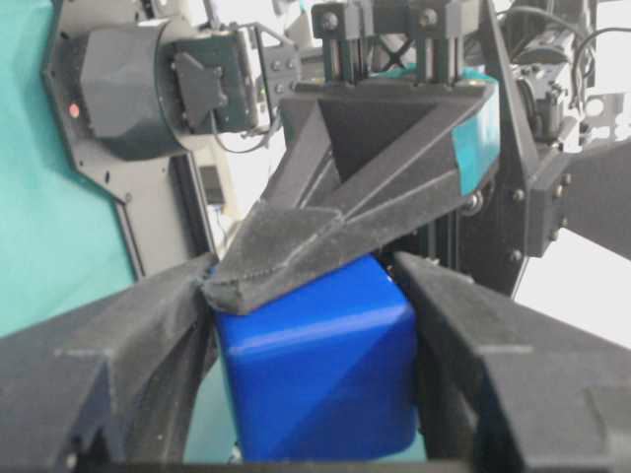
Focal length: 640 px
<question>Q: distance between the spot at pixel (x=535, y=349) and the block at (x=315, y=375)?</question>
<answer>About 4.6 centimetres</answer>
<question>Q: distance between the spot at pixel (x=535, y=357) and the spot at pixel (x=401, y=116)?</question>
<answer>About 10.3 centimetres</answer>
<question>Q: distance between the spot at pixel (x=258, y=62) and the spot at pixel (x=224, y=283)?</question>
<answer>About 43.6 centimetres</answer>
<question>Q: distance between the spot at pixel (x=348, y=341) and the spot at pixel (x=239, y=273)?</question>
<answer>About 2.7 centimetres</answer>
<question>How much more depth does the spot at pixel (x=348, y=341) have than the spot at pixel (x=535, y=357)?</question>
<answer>About 3.5 centimetres</answer>
